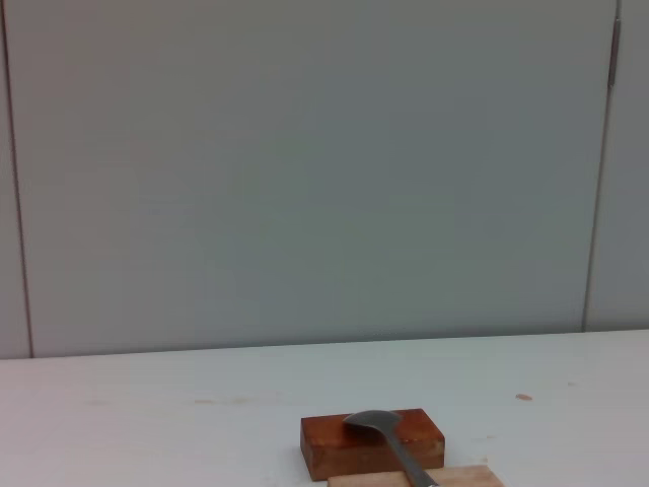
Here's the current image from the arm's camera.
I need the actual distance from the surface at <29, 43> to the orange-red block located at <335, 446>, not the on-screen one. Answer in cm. Roughly 29.3 centimeters in a straight line.
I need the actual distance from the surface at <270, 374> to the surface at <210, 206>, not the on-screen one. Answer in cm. Roughly 11.8 centimeters in a straight line.
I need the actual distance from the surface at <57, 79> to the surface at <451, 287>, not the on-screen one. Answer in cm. Roughly 29.9 centimeters in a straight line.
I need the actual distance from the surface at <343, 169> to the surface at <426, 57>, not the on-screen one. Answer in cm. Roughly 9.1 centimeters in a straight line.
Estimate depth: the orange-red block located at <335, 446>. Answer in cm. I'd estimate 27.1 centimeters.
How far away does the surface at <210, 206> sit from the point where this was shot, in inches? 16.3 inches from the camera.
